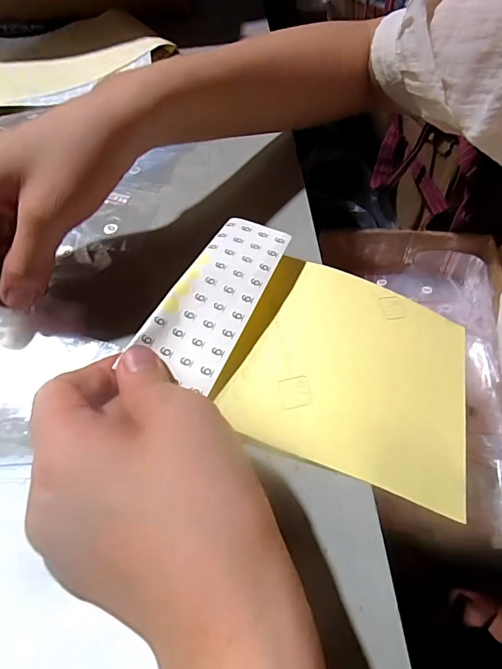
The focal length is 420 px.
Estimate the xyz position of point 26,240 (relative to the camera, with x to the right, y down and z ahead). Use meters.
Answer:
(-0.111, -0.050, 0.221)

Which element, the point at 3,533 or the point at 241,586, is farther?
the point at 3,533

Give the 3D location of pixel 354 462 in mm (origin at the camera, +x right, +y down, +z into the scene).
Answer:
(54, 61, 222)

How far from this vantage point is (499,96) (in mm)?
200

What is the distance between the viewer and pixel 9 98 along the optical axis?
0.413m

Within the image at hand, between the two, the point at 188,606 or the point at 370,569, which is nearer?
the point at 188,606

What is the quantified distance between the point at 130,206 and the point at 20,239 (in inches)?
5.03

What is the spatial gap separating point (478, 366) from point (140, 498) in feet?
1.024

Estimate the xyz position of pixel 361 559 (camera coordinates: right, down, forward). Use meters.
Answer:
(0.052, 0.097, 0.206)

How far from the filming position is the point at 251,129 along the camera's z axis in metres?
0.299

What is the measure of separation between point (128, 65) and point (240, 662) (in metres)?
0.512

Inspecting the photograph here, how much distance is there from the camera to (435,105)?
0.245 m

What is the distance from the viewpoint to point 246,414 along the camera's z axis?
0.761 feet

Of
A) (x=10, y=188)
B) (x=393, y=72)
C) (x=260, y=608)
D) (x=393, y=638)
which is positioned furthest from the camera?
(x=393, y=72)

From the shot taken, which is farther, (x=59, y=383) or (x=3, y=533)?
(x=3, y=533)

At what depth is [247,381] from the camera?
24.2 cm

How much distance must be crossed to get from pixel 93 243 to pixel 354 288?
0.639 feet

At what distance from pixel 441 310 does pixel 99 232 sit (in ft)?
1.018

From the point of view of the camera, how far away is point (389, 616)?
0.641 feet

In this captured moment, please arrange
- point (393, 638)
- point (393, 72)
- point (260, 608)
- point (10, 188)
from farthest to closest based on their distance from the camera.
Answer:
1. point (393, 72)
2. point (10, 188)
3. point (393, 638)
4. point (260, 608)

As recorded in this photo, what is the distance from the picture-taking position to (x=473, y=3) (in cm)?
20.9

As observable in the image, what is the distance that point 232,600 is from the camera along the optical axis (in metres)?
0.146

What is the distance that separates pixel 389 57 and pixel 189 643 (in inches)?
13.33
